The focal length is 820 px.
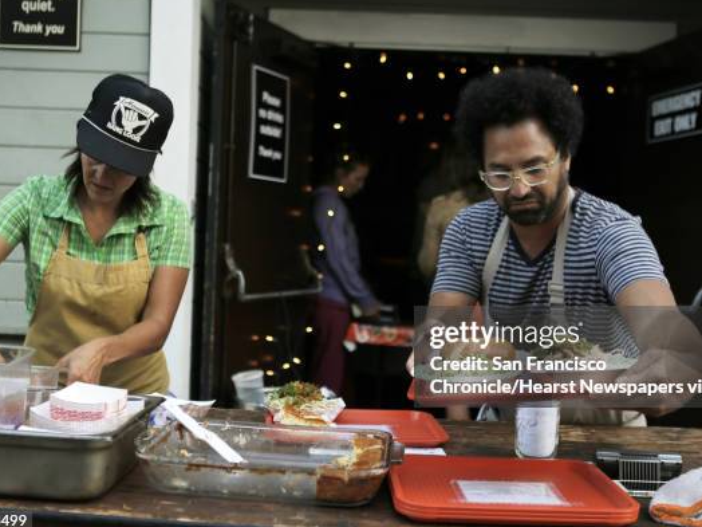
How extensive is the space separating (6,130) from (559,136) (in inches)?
111

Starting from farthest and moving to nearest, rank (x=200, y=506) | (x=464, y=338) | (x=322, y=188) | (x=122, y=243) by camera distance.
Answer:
(x=322, y=188)
(x=122, y=243)
(x=464, y=338)
(x=200, y=506)

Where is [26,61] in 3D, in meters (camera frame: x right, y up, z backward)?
(-1.59, 0.99, -3.96)

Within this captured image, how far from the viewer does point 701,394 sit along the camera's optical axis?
206 centimetres

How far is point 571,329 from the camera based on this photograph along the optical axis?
210 centimetres

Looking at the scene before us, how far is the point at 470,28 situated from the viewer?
5206mm

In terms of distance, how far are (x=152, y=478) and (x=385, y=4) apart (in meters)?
4.21

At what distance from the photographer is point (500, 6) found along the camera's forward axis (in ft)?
17.3

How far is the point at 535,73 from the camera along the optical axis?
8.33 ft

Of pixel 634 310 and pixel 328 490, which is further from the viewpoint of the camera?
pixel 634 310

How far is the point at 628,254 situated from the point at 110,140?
1470 mm

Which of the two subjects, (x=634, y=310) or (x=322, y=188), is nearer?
(x=634, y=310)

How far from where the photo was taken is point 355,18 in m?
5.20

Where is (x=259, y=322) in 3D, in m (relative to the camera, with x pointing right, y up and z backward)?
(-0.55, -0.35, -4.86)

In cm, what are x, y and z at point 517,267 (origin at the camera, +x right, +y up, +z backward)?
(50, -1, -246)

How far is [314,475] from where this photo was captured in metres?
1.56

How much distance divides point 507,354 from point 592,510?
499 mm

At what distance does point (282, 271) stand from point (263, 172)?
2.23 ft

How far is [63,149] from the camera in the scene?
4.01m

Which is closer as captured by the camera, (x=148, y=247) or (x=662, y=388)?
(x=662, y=388)

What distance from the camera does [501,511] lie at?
60.0 inches

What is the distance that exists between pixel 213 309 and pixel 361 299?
66.5 inches

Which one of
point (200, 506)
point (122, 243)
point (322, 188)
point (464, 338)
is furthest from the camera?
point (322, 188)
